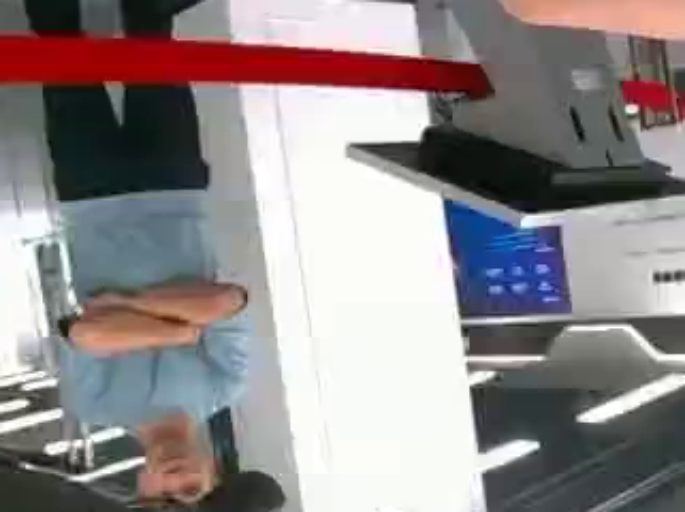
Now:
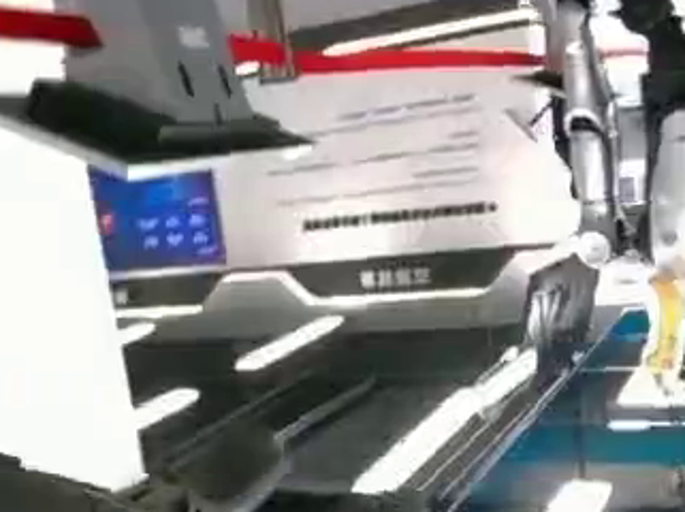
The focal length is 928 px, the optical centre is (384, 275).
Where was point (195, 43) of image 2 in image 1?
[587, 88]
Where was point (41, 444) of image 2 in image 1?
[393, 482]
